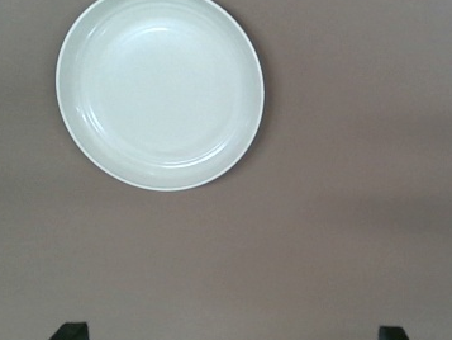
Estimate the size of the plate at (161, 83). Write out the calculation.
Actual size ~ 19.8 cm
Opposite edges: (84, 11), (234, 162)
Size in the image = sqrt((234 - 84)**2 + (162 - 11)**2) = 213 px
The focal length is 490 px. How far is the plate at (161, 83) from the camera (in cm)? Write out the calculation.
Distance from the camera = focal length * actual size / size in the image = 490 * 19.8 / 213 = 45.5 cm
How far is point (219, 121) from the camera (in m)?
0.494
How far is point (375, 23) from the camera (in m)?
0.467
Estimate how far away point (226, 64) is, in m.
0.474
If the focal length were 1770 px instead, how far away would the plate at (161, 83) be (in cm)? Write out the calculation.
Distance from the camera = focal length * actual size / size in the image = 1770 * 19.8 / 213 = 164.5 cm
